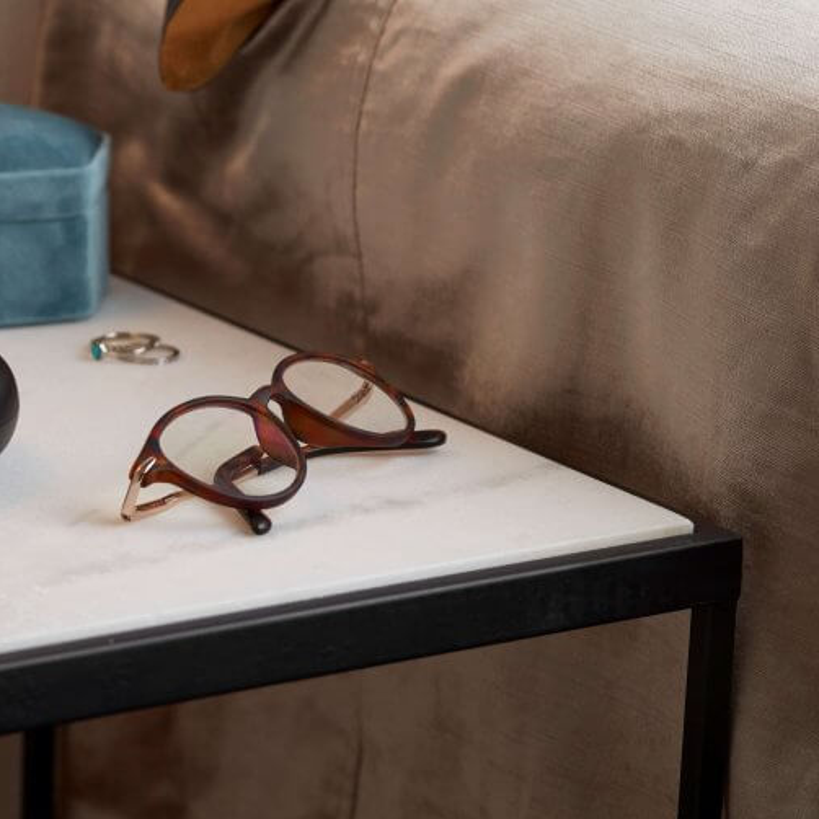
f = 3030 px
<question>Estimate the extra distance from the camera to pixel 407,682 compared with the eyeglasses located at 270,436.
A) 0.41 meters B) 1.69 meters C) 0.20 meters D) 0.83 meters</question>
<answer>C)</answer>
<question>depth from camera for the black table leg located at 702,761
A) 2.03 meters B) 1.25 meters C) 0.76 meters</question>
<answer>B)</answer>
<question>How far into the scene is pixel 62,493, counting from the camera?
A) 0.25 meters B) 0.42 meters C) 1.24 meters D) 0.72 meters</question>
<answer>C)</answer>
